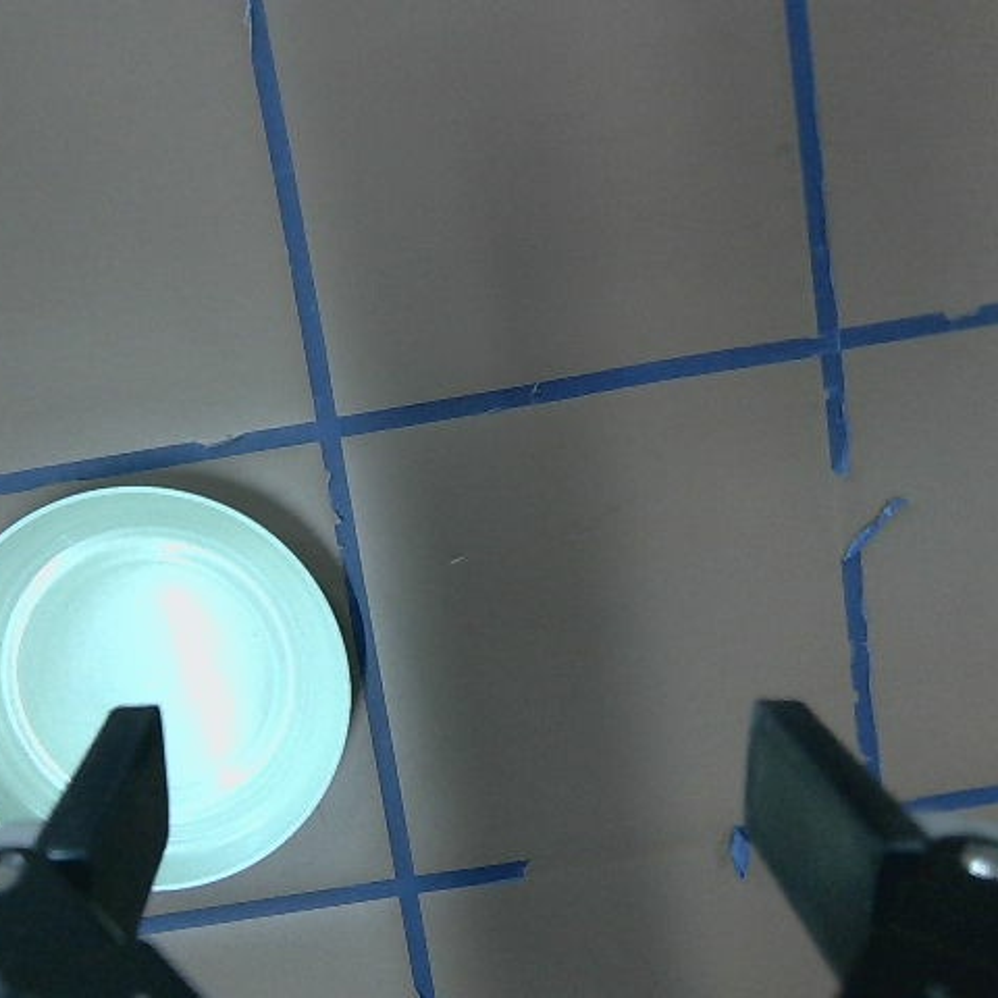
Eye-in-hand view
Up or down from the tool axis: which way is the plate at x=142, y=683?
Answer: down
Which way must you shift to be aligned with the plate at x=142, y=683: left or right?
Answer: left
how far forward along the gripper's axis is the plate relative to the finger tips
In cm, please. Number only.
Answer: 30.0
